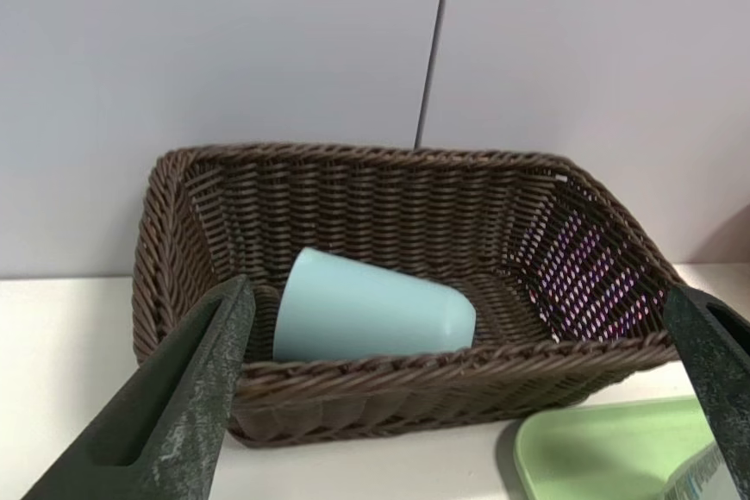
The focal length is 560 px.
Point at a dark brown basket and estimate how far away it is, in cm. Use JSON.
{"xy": [398, 171], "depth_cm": 38.1}
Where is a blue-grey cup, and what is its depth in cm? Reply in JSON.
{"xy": [371, 307], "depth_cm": 29.7}
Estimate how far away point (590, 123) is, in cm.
40.8
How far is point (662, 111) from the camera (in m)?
0.414
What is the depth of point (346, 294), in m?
0.296
